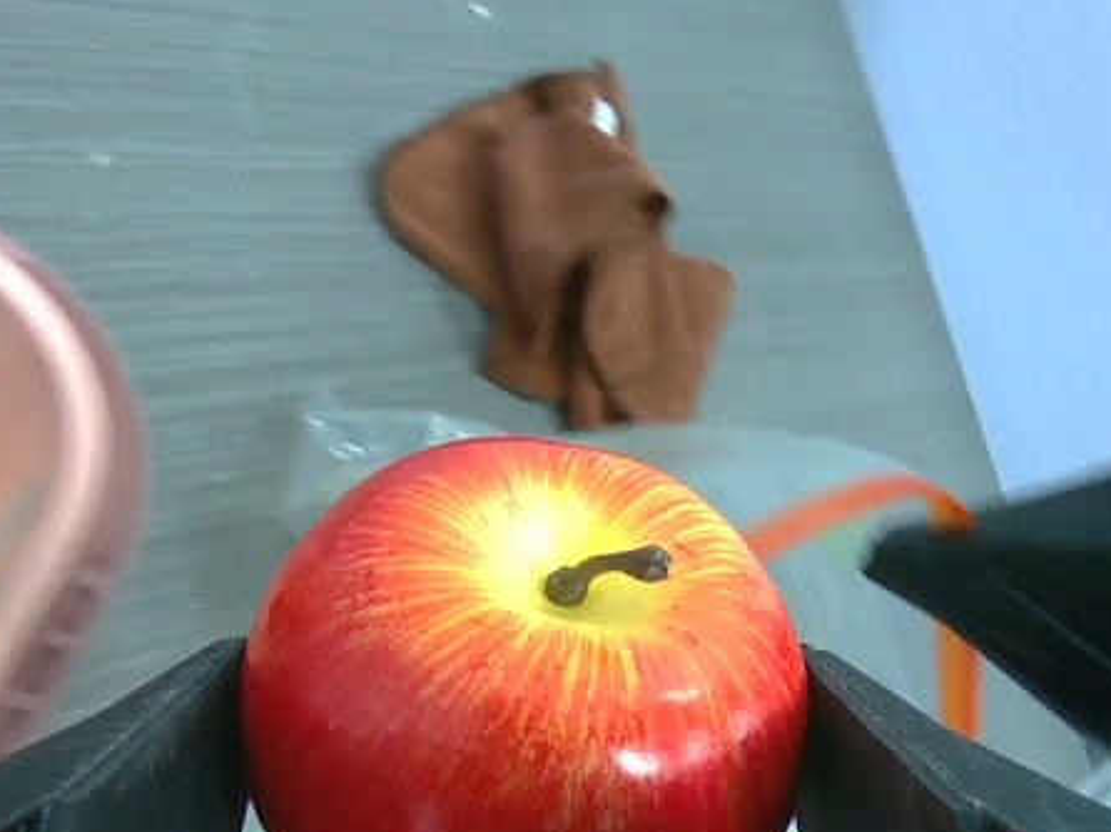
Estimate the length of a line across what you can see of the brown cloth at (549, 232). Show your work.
Physical size: about 20.5 cm
Edge pixels: (475, 102), (656, 420)
Apparent size = sqrt((656 - 475)^2 + (420 - 102)^2) = 366 px
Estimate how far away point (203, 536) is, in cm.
40.9
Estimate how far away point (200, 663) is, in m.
0.133
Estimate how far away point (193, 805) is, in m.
0.118
